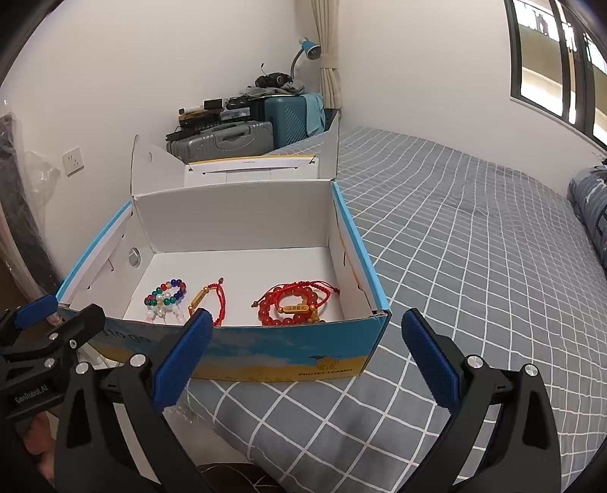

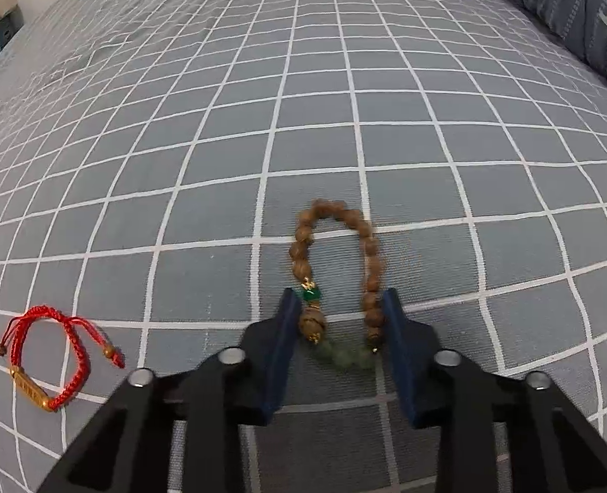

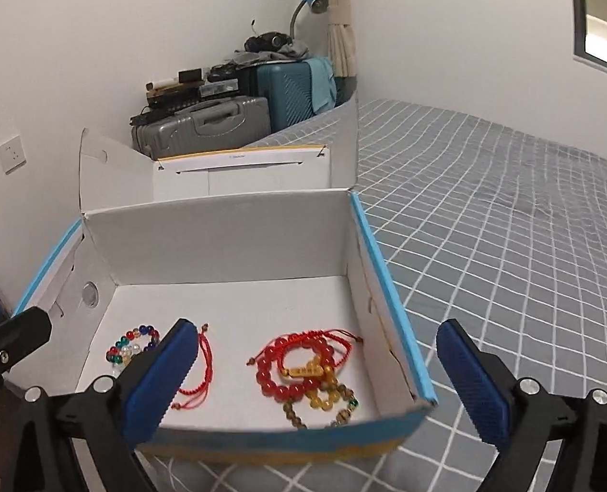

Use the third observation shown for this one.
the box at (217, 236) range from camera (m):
0.328
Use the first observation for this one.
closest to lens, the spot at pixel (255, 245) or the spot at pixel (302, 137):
spot at pixel (255, 245)
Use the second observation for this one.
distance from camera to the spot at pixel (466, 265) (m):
0.118
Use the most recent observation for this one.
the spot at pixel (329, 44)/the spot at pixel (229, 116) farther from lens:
spot at pixel (329, 44)
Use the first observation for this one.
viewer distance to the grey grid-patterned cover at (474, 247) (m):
0.416
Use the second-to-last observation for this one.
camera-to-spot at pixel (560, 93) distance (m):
0.184
